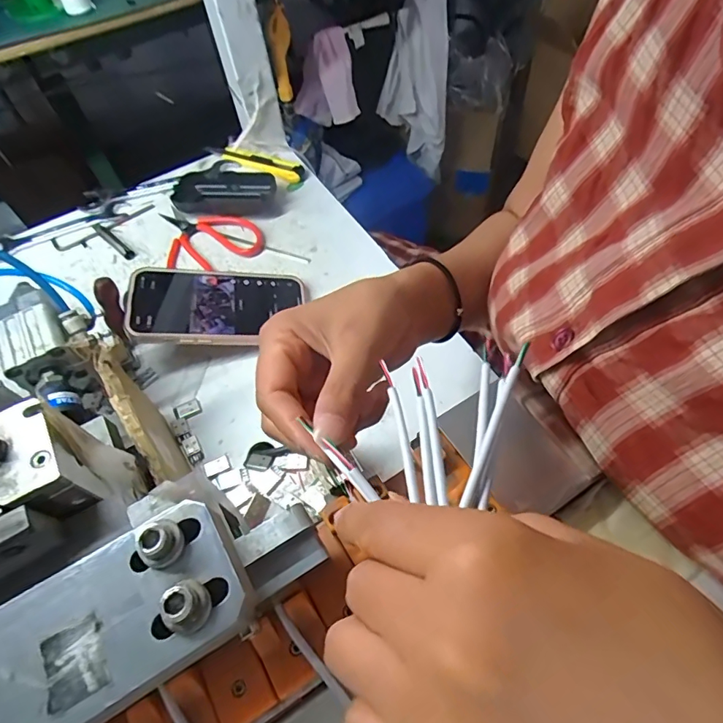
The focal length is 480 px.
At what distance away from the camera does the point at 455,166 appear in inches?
45.77

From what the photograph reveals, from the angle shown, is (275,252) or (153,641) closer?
(153,641)

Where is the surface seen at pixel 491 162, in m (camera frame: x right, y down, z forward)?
(0.307, -0.468, 1.120)

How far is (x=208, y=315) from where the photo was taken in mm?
410

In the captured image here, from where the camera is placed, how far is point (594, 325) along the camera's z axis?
7.78 inches

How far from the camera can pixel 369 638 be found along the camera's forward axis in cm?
13.0

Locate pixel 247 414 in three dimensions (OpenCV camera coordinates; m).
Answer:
(-0.095, 0.044, 0.398)

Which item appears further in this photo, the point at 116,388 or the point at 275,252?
the point at 275,252

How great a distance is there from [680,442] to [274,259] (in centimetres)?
39.2

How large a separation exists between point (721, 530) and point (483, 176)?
1.09 m

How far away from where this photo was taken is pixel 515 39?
125.7 centimetres

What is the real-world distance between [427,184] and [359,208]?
18.7 centimetres

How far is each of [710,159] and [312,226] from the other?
387 mm

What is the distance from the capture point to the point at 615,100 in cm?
21.5

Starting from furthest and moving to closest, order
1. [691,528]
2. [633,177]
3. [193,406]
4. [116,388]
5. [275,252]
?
1. [275,252]
2. [193,406]
3. [116,388]
4. [633,177]
5. [691,528]

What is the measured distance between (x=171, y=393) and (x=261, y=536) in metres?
0.27

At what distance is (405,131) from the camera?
1.10 meters

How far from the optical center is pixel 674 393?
18.1 cm

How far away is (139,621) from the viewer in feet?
0.44

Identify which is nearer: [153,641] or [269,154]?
[153,641]

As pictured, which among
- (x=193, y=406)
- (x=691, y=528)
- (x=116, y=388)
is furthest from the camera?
(x=193, y=406)

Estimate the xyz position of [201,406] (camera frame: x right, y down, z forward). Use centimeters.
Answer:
(-13.6, 3.8, 40.3)

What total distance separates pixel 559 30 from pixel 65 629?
121.7 centimetres
